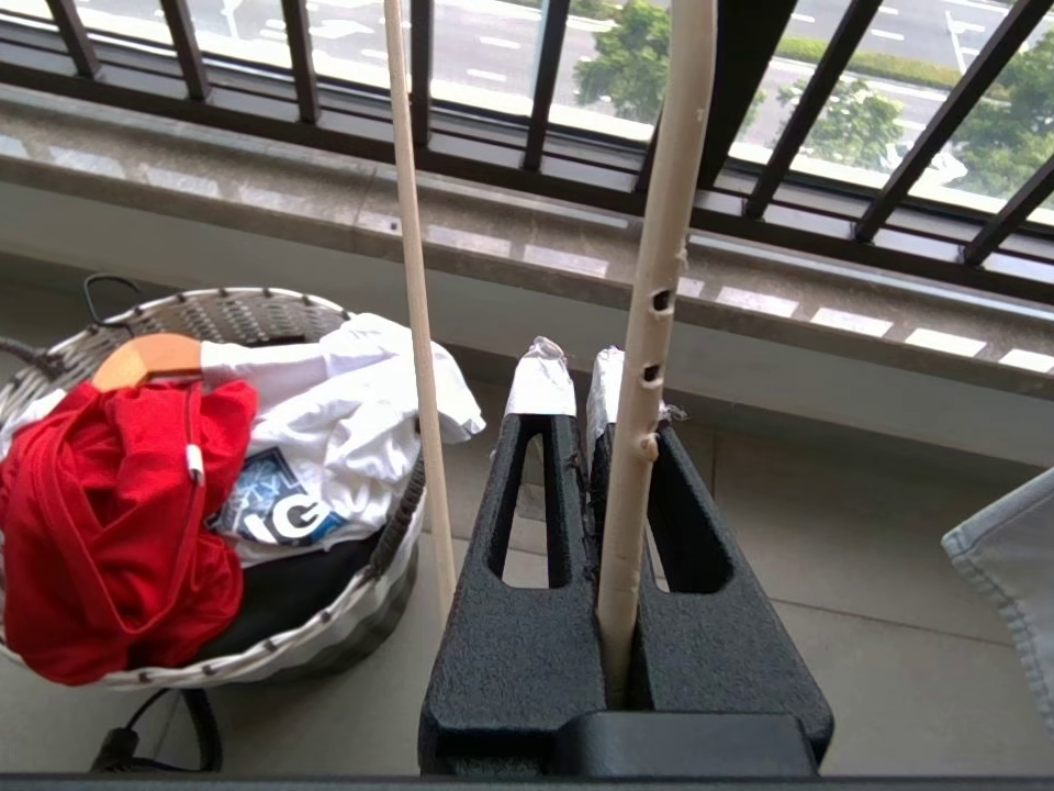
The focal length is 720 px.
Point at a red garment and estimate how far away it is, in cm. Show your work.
Location: (123, 578)
Edge pixels: (99, 391), (103, 674)
Apparent size = sqrt((103 - 99)^2 + (674 - 391)^2) = 283 px
True size: about 19.7 cm
Depth = focal length * true size / apparent size = 720 * 19.7 / 283 = 50.1 cm
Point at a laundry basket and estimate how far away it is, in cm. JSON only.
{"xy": [255, 316], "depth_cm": 67.1}
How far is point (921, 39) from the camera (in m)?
0.647
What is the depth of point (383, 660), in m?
0.816
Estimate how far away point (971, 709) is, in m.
0.846
